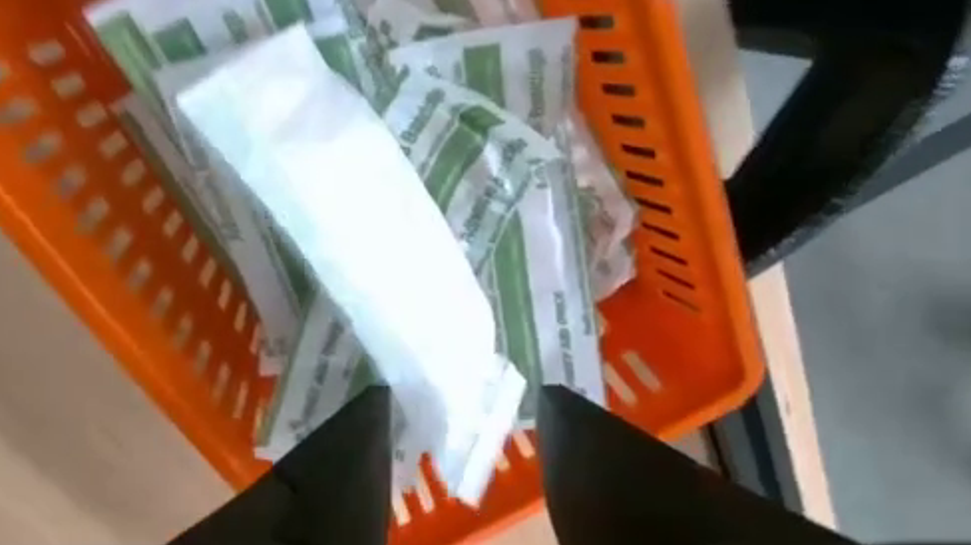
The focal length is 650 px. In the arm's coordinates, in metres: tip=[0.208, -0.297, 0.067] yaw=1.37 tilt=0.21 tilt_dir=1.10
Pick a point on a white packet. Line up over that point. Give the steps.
White packet: at (341, 219)
Where the gripper would land: (449, 361)
Error right in the image ≈ -0.019 m
Error up in the image ≈ 0.029 m
Image right, in the arm's axes = (cos(yaw), sin(yaw)) = (cos(1.37), sin(1.37)) = (0.199, 0.980)
Image up, in the arm's axes = (-sin(yaw), cos(yaw)) = (-0.980, 0.199)
Move = error right × image right + error up × image up = -0.019 × (0.199, 0.980) + 0.029 × (-0.980, 0.199) = (-0.032, -0.013) m
Goal = tip + move = (0.208, -0.297) + (-0.032, -0.013) = (0.176, -0.310) m
Distance to move = √((-0.032)² + (-0.013)²) = 0.035 m
Lined up before the move (within 0.02 m)? 0.035 ≥ 0.02, so no
